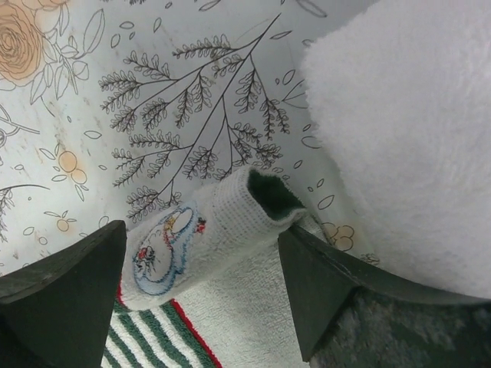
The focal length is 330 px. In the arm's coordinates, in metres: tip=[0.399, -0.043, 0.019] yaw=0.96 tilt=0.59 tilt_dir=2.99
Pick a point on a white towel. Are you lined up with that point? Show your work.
White towel: at (416, 73)
Going straight down, the gripper lands at: (201, 226)
Offset right in the image ≈ 0.063 m
Offset up in the image ≈ 0.066 m
Image right, in the arm's axes = (cos(yaw), sin(yaw)) = (cos(0.96), sin(0.96)) = (0.574, 0.819)
Image up, in the arm's axes = (-sin(yaw), cos(yaw)) = (-0.819, 0.574)
Move = offset right × image right + offset up × image up = 0.063 × (0.574, 0.819) + 0.066 × (-0.819, 0.574) = (-0.018, 0.089) m
New position = tip + move = (0.399, -0.043) + (-0.018, 0.089) = (0.381, 0.046) m
Distance to move = √((-0.018)² + 0.089²) = 0.091 m
Lined up (within 0.02 m)? 0.091 ≥ 0.02, so no
